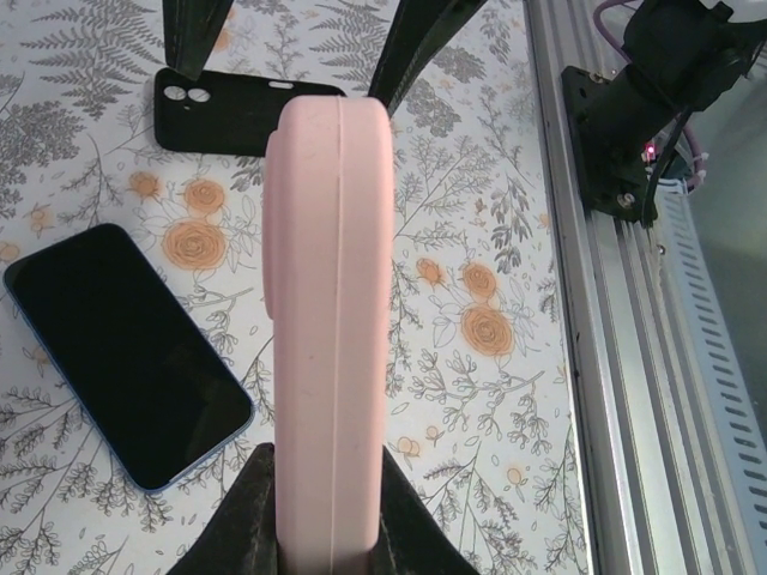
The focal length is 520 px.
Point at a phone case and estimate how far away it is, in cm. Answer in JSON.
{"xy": [328, 179], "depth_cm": 5.5}
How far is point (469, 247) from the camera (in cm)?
39.1
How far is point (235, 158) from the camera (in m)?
0.374
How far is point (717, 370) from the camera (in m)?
0.387
